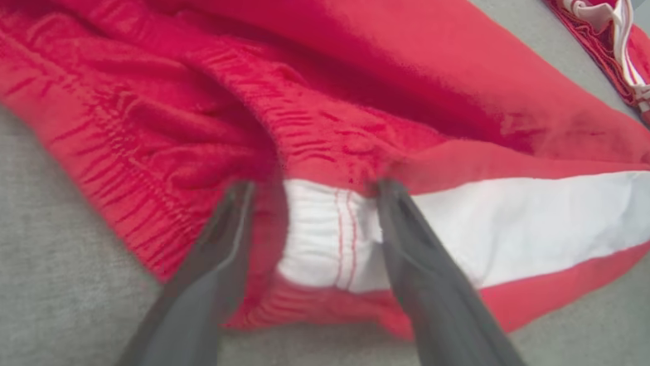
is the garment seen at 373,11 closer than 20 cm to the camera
yes
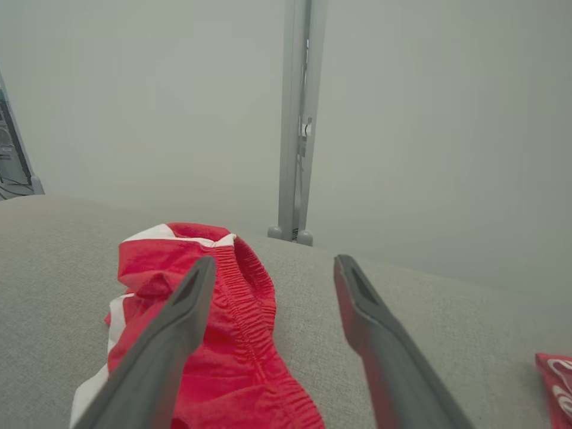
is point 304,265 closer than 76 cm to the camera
yes
